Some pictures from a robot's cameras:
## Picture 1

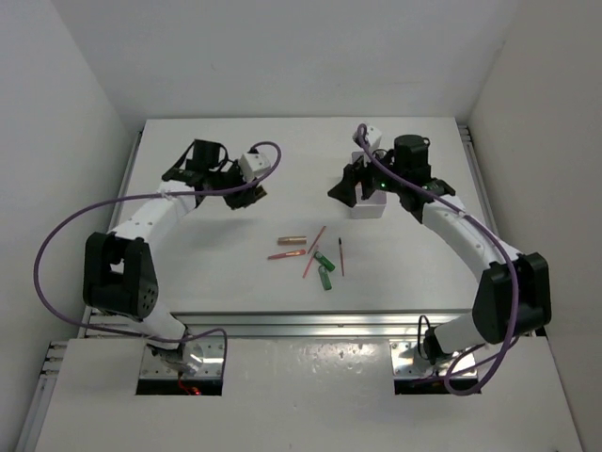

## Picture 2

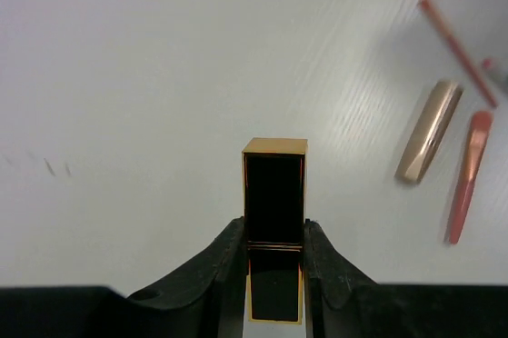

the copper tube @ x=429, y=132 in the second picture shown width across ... 2.3 cm
